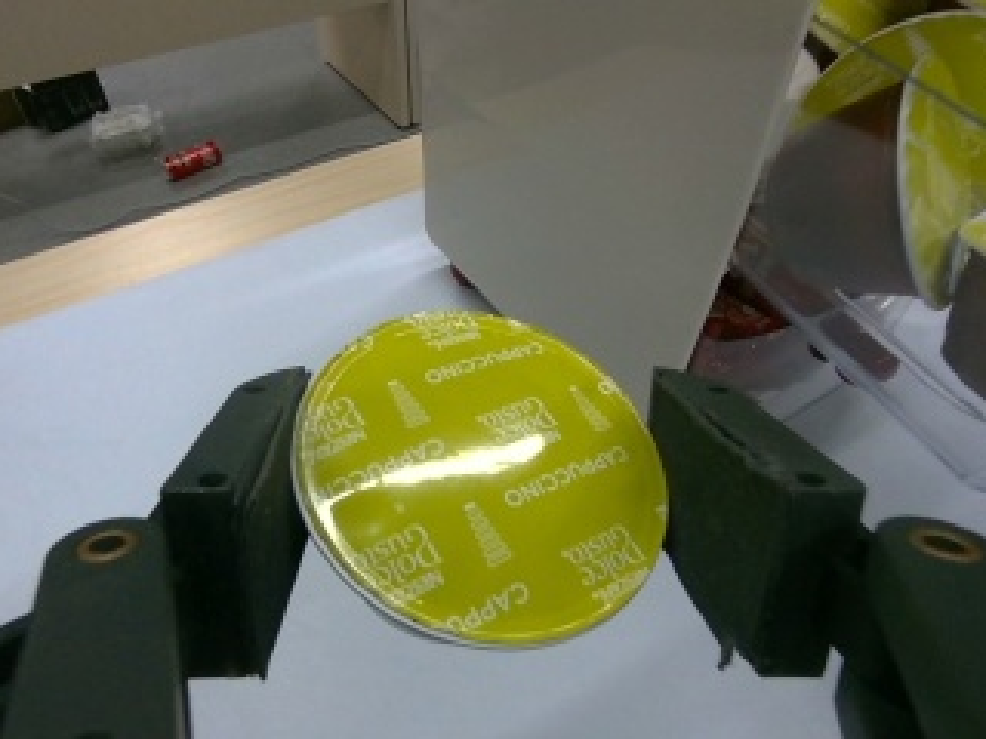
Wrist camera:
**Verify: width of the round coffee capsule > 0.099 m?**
no

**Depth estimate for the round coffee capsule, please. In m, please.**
approx. 0.088 m

